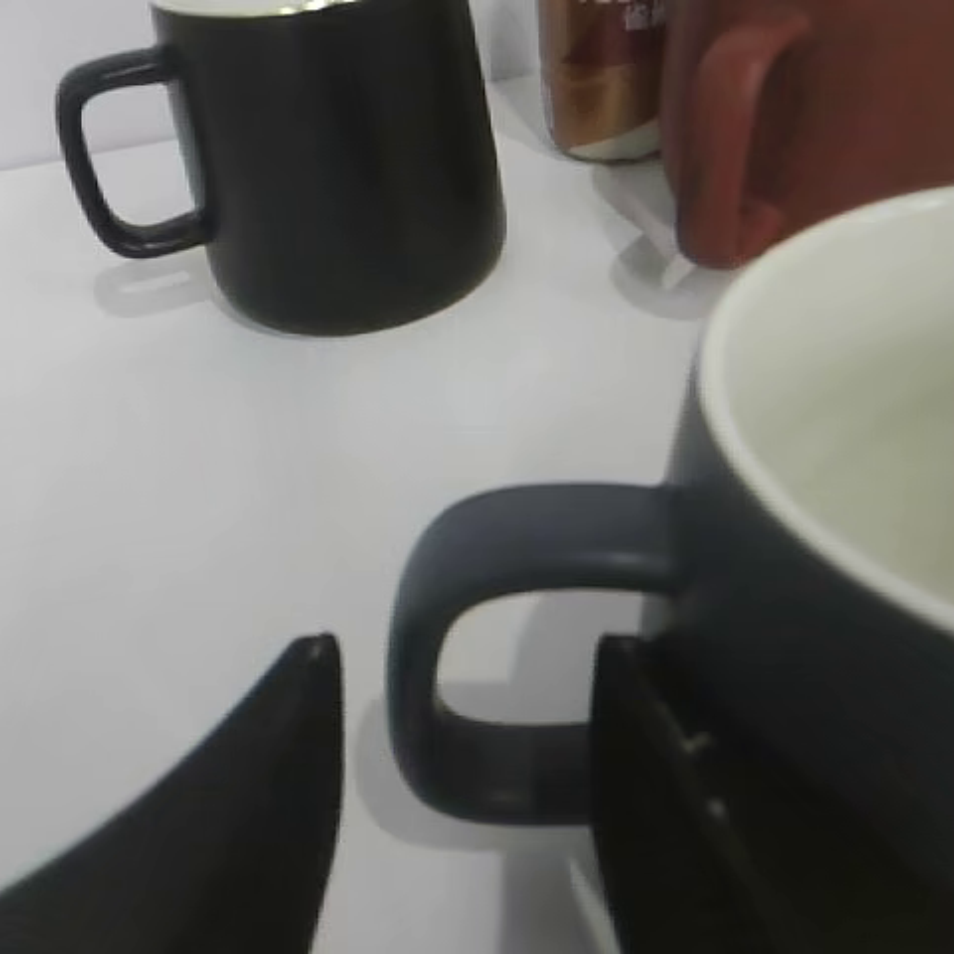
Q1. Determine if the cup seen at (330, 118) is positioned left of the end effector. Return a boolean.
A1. true

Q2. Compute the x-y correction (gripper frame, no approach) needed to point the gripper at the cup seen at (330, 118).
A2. Left by 3.1 cm / up by 6.4 cm.

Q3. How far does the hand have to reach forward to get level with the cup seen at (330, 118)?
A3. Approx. 14.8 cm.

